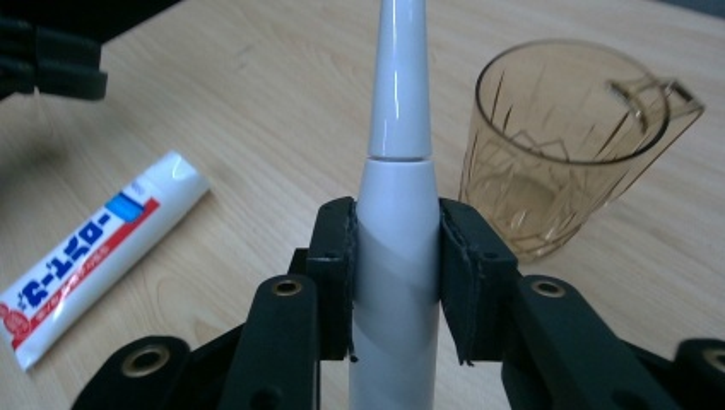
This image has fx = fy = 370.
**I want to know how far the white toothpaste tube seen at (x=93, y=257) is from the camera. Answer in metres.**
about 0.227 m

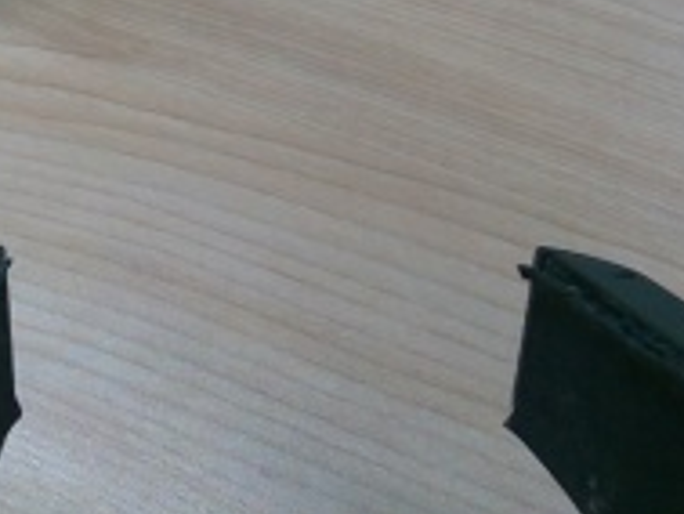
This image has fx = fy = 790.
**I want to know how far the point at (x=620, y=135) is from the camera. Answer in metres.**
about 0.205 m

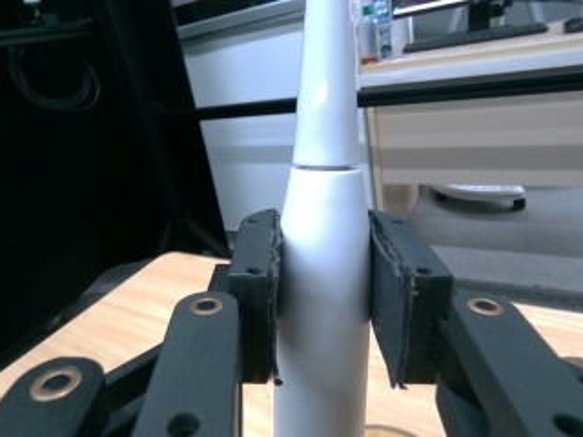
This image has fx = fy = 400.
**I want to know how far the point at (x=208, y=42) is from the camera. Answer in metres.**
about 1.446 m

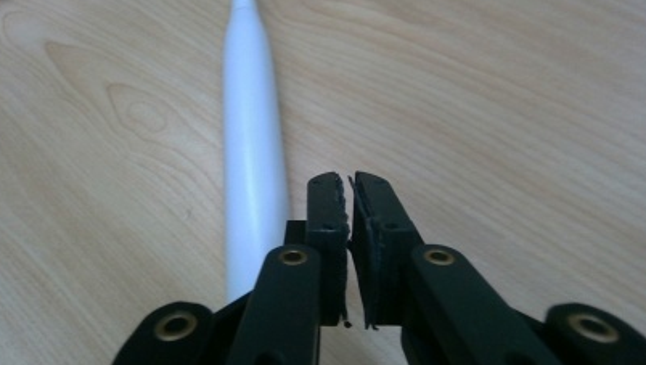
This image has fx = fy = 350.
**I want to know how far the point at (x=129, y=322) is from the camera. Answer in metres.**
about 0.130 m

